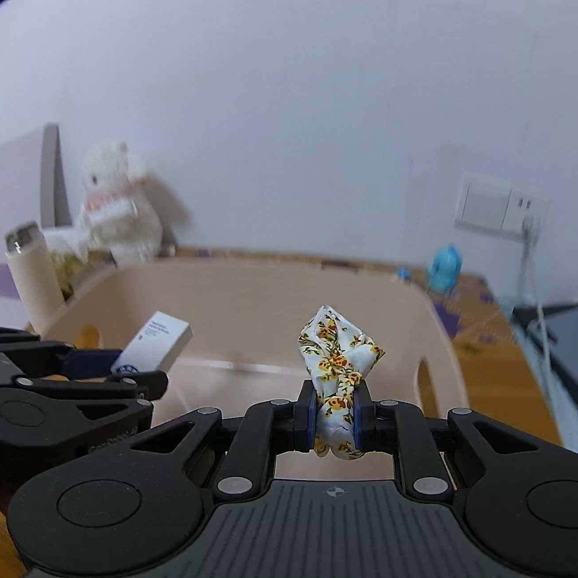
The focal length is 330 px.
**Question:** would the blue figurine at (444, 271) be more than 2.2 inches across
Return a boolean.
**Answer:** False

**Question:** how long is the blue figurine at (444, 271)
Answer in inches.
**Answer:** 3.0 inches

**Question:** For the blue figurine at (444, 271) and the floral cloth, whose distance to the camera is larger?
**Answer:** The blue figurine

